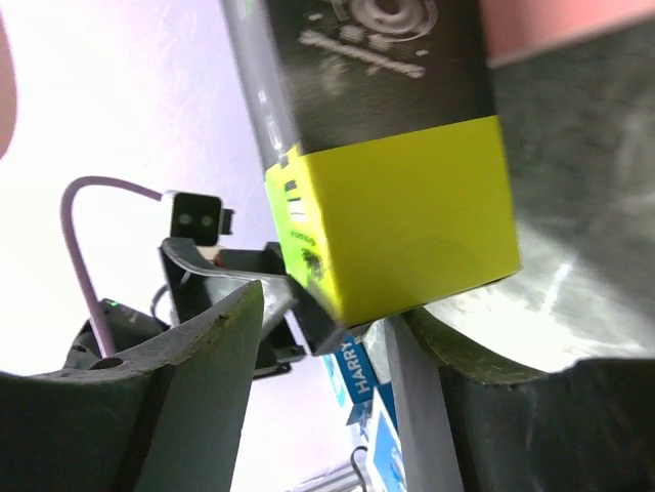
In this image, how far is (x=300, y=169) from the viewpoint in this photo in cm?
10.1

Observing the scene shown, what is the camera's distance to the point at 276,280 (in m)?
0.202

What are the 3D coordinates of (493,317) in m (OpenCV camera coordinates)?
(0.075, 0.035, 0.190)

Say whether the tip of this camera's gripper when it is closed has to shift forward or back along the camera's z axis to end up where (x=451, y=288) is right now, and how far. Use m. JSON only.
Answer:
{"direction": "back", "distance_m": 0.041}

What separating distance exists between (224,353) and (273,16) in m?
0.083

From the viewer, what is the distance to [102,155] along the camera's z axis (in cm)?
44.7

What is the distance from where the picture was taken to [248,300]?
5.07 inches

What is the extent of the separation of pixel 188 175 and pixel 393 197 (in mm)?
431

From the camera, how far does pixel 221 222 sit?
0.331 metres

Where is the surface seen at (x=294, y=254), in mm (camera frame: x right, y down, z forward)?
(-15, 4, 147)

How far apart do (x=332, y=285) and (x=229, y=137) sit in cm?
41.9

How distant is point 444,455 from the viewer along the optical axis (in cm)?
6.6

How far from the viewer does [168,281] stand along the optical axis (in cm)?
25.2

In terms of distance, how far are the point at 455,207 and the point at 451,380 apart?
0.053 metres

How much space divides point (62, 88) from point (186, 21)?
14.7 cm

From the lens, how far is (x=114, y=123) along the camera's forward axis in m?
0.439

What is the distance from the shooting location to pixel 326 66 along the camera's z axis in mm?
97

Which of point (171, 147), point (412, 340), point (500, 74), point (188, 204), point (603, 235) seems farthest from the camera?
point (171, 147)

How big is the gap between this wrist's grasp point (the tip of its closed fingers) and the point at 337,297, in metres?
0.046

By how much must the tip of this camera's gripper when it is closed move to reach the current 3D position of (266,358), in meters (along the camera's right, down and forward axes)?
(-0.039, 0.056, 0.111)

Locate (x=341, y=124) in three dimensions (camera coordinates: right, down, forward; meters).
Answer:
(0.001, -0.029, 0.098)

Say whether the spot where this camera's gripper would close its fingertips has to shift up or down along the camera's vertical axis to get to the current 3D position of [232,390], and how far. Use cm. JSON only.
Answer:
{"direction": "down", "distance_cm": 2.2}

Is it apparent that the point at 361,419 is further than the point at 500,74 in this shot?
Yes

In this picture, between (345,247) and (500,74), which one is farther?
(500,74)

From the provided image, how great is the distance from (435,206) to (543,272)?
0.237ft

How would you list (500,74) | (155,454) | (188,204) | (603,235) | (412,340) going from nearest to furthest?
1. (155,454)
2. (412,340)
3. (603,235)
4. (500,74)
5. (188,204)

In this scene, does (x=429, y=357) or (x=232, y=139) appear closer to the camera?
(x=429, y=357)
